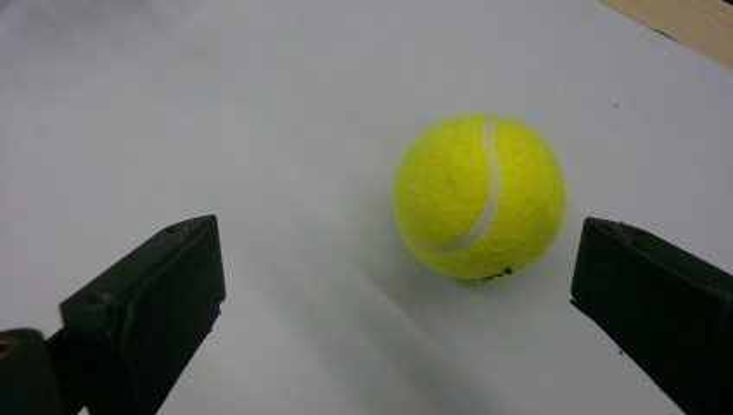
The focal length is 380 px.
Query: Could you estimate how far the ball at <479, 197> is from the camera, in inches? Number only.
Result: 4.9
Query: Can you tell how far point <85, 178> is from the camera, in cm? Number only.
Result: 19.6
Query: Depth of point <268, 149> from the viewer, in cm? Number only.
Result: 20.3
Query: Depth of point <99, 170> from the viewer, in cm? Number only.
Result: 19.8
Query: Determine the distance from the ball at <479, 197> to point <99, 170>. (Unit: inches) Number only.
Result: 7.6
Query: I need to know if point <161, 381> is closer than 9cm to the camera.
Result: Yes.
